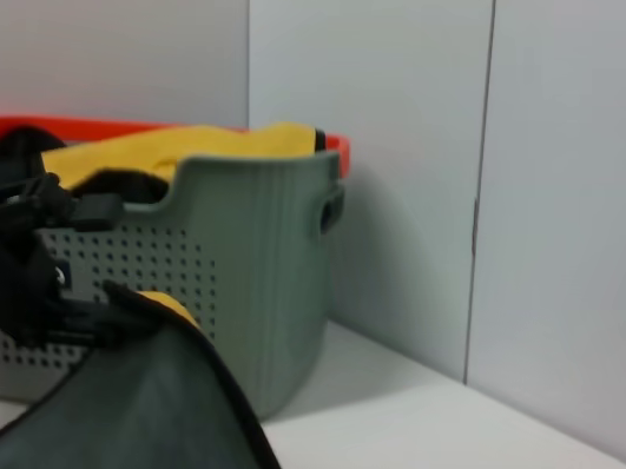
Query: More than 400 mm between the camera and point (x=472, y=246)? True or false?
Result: True
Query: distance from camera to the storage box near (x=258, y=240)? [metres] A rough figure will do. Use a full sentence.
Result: The storage box near (x=258, y=240) appears at a camera distance of 0.49 m.
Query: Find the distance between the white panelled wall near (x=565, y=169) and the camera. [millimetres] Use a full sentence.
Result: The white panelled wall near (x=565, y=169) lies at roughly 506 mm from the camera.
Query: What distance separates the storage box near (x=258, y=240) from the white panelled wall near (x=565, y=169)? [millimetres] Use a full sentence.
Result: The straight-line distance between the storage box near (x=258, y=240) and the white panelled wall near (x=565, y=169) is 224 mm.
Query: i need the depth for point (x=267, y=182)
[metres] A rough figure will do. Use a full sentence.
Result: The camera sees point (x=267, y=182) at a depth of 0.47 m.
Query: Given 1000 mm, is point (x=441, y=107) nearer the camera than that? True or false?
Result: True
